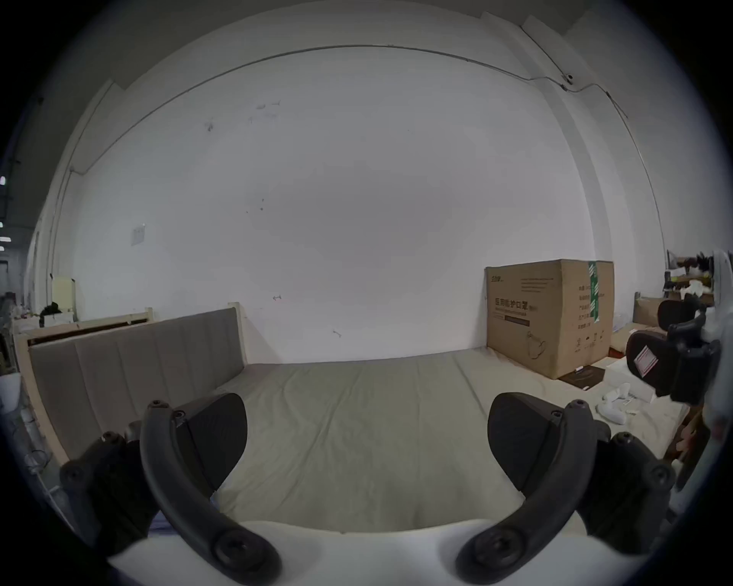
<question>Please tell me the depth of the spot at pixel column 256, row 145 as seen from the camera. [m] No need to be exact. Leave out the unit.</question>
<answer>1.14</answer>
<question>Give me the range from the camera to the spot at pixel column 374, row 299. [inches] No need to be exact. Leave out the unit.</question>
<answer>48</answer>
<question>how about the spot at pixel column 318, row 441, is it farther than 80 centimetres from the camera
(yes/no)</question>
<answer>No.</answer>
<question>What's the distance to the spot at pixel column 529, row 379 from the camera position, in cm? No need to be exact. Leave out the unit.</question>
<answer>70</answer>
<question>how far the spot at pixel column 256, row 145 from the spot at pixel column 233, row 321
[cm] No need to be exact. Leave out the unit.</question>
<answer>119</answer>
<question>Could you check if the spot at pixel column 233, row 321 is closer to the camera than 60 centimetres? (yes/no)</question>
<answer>No.</answer>
